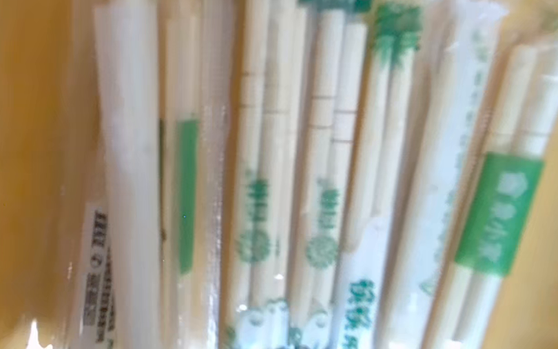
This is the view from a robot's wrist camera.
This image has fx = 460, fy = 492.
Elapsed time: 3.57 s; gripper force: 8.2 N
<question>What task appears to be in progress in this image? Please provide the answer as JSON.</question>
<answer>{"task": "handling or sorting packaged disposable chopsticks", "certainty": "low"}</answer>
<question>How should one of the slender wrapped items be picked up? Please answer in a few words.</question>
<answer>Grip gently across its narrow width.</answer>
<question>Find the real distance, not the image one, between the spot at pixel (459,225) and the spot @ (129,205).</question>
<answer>approximately 79 mm</answer>
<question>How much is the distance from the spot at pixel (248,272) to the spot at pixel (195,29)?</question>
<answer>approximately 51 mm</answer>
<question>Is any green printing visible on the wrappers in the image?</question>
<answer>Yes, green printing is visible on several of the wrappers.</answer>
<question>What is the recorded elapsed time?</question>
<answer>The recorded elapsed time is 3.57 s.</answer>
